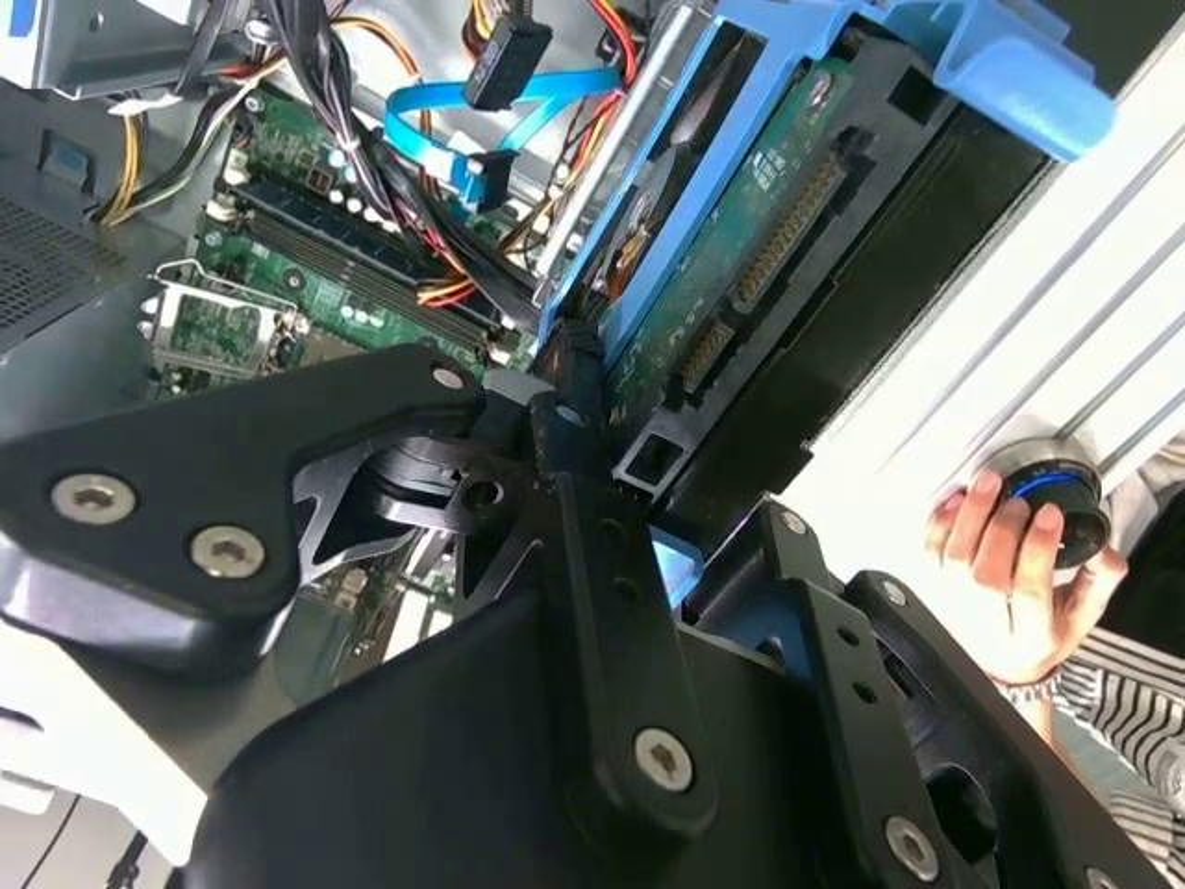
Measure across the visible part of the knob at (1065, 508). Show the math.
Actual span ≈ 7.3 cm
Edge pixels: (1022, 444), (1095, 553)
Span in the image = √((1095 - 1022)² + (553 - 444)²) = 131 px
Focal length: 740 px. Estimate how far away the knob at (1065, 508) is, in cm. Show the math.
Distance = focal length · actual span / span in the image = 740 · 7.3 / 131 = 41.2 cm
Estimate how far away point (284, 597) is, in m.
0.07
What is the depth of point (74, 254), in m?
0.33
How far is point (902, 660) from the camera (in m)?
0.11
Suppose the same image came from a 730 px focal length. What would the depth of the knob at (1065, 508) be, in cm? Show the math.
Distance = focal length · actual span / span in the image = 730 · 7.3 / 131 = 40.7 cm
